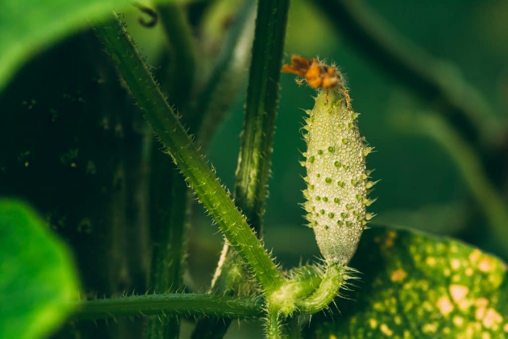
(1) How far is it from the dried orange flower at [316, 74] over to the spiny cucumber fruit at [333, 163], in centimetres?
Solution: 2.1 cm.
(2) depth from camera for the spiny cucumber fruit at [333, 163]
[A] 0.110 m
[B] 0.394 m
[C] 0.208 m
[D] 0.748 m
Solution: C
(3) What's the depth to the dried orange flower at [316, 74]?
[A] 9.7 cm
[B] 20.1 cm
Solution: B
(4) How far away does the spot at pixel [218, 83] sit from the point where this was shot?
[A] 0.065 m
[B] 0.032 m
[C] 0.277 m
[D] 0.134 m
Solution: C
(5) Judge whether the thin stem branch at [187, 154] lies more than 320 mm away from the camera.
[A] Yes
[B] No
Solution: B
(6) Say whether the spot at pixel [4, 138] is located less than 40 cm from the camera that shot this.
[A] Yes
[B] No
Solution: A
